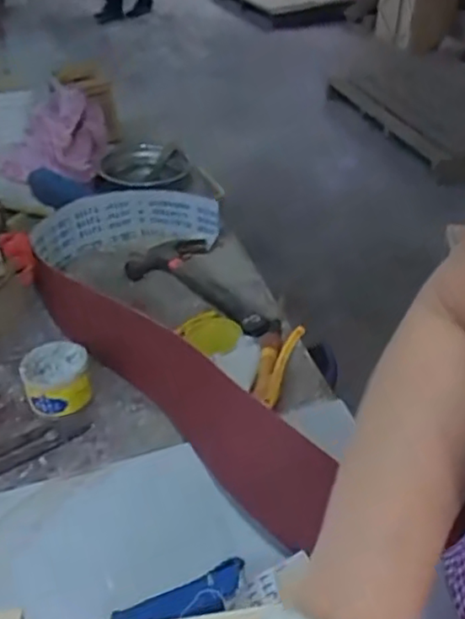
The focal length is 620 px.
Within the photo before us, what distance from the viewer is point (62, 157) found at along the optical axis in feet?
3.703

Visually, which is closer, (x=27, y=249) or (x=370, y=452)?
(x=370, y=452)

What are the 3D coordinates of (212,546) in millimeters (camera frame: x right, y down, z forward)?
(-19, 229, 614)

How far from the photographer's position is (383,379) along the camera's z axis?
38.1 cm

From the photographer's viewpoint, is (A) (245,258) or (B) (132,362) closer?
(B) (132,362)

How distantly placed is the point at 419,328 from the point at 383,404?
53 mm

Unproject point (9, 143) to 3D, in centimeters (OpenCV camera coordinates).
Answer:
(-44.7, -33.3, 124.9)

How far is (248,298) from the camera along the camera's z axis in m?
0.924

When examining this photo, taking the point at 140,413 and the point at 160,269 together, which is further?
the point at 160,269

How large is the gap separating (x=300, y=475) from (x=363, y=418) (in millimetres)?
342

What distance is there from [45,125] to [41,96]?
7.10 inches

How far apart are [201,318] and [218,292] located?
0.064m

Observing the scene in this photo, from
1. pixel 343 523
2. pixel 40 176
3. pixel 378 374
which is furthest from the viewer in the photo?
pixel 40 176

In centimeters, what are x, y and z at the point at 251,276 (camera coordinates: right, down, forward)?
(3.0, -5.3, 98.9)

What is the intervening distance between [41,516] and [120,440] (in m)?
0.131

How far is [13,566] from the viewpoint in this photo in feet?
1.932

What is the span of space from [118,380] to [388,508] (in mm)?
521

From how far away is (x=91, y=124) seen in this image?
1.205 m

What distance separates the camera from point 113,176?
1.130 m

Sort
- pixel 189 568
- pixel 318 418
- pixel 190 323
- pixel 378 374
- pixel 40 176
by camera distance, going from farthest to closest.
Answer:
pixel 40 176, pixel 190 323, pixel 318 418, pixel 189 568, pixel 378 374

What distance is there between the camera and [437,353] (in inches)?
14.27

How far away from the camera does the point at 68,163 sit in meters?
1.122

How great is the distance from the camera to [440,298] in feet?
1.225
